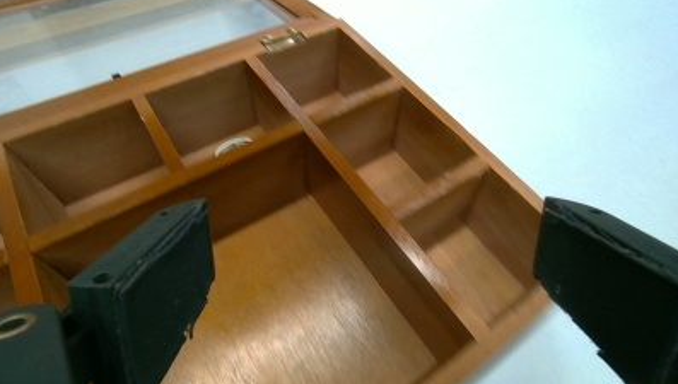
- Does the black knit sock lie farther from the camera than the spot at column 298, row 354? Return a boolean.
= can't see any black knit sock
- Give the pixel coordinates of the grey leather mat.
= grey leather mat not visible
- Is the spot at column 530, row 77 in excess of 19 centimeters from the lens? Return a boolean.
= true
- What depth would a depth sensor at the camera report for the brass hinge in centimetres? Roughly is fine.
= 22
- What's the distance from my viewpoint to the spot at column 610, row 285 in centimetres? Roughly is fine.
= 7
